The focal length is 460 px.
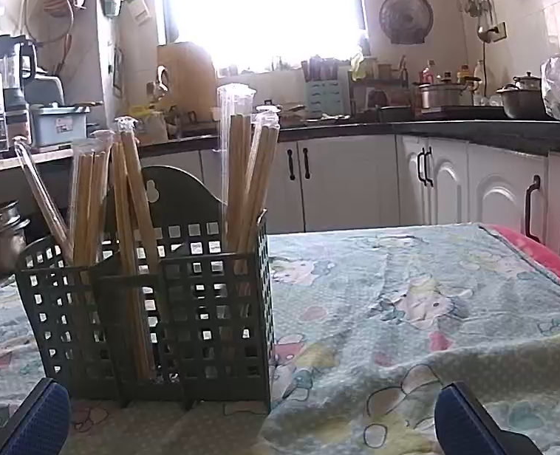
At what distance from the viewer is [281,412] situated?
0.269 metres

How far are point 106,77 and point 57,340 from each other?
2.174 m

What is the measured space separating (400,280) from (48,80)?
1843mm

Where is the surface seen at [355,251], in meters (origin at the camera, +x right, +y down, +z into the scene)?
(0.106, 0.033, 0.628)

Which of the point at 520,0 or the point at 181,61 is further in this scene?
the point at 181,61

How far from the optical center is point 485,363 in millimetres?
288

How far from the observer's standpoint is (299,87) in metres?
2.356

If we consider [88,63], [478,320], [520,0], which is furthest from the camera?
[88,63]

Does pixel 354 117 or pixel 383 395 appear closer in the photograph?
pixel 383 395

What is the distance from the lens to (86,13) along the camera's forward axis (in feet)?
6.595

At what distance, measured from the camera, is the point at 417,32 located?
2.210 m

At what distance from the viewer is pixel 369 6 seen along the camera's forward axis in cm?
223.3

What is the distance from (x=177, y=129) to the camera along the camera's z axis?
2294mm

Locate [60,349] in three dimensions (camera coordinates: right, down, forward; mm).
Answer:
(-161, 88, 296)

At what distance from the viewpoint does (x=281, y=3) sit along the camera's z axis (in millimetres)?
2353

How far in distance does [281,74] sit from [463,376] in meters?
2.284

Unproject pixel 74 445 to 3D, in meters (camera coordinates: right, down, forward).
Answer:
(-0.132, 0.140, 0.247)

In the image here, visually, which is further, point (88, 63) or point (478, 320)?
point (88, 63)

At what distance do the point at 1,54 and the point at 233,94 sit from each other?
141.2cm

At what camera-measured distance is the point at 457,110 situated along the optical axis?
1.332 meters

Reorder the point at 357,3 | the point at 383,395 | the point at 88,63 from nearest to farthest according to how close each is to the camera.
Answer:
the point at 383,395
the point at 88,63
the point at 357,3

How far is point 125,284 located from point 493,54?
2.146 m

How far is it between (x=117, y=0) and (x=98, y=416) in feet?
7.947
